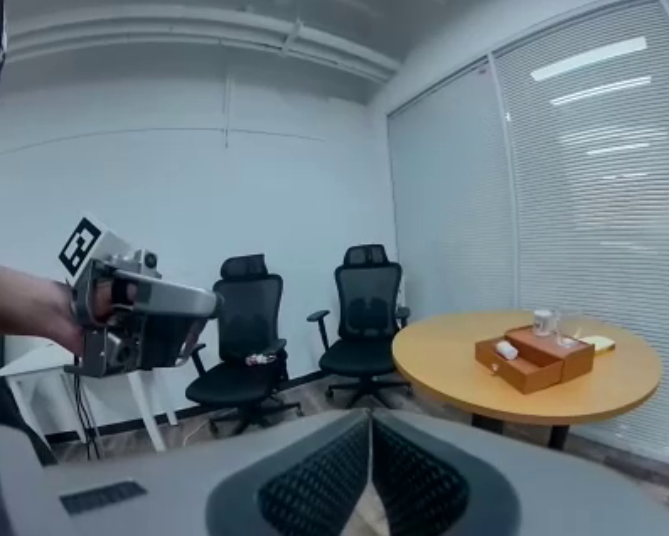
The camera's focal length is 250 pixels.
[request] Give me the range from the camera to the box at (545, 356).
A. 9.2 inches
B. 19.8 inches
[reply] B
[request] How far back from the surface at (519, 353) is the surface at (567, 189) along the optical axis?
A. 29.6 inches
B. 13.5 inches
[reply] B
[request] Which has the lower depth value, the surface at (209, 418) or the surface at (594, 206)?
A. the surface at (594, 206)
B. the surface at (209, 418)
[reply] A
